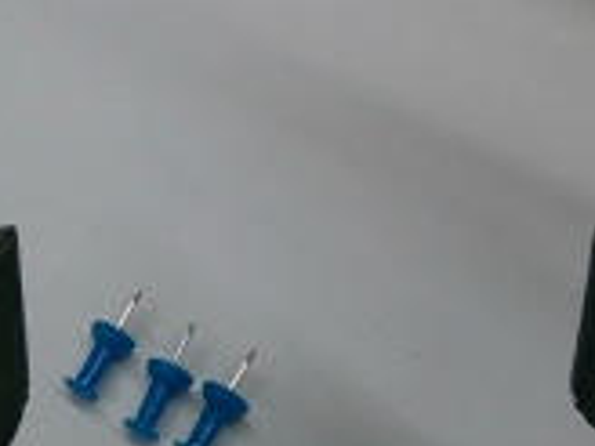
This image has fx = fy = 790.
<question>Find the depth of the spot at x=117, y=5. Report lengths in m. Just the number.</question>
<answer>0.204</answer>
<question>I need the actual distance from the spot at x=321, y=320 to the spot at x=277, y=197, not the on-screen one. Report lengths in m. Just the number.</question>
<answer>0.031</answer>
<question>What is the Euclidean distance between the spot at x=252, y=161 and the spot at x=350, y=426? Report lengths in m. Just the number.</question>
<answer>0.063</answer>
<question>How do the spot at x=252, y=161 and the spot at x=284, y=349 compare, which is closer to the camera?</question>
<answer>spot at x=284, y=349</answer>
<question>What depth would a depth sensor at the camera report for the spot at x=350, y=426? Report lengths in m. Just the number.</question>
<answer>0.139</answer>
